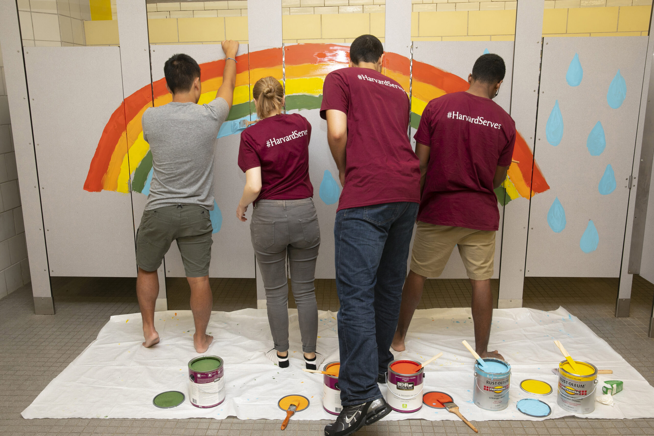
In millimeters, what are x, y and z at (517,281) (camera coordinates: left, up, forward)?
(-1111, -369, 2650)

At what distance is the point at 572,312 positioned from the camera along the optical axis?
2.67 m

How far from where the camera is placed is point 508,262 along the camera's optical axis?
2.62m

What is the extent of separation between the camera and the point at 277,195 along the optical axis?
1910 mm

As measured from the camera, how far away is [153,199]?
210 cm

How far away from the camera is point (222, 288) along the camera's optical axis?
3.15m

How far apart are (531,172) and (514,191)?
143 millimetres

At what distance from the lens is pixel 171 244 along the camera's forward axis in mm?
2521

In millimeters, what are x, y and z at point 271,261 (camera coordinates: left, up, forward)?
(238, -187, 1973)

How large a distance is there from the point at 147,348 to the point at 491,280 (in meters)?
2.26

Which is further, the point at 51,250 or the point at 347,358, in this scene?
the point at 51,250

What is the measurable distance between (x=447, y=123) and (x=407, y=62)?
667 millimetres

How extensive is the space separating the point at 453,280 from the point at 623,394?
1.51 meters

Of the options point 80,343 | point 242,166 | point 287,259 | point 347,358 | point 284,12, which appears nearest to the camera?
point 347,358

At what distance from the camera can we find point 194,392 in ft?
5.78

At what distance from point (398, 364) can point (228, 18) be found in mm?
3171

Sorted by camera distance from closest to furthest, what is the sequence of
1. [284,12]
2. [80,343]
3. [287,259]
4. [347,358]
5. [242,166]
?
[347,358] < [242,166] < [80,343] < [287,259] < [284,12]

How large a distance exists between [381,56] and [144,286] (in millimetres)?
1548

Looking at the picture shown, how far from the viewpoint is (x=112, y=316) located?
2.57m

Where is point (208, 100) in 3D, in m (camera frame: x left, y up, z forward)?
(0.64, 0.63, 2.46)

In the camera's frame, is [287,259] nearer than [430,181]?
No

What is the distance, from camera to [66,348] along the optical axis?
2279mm
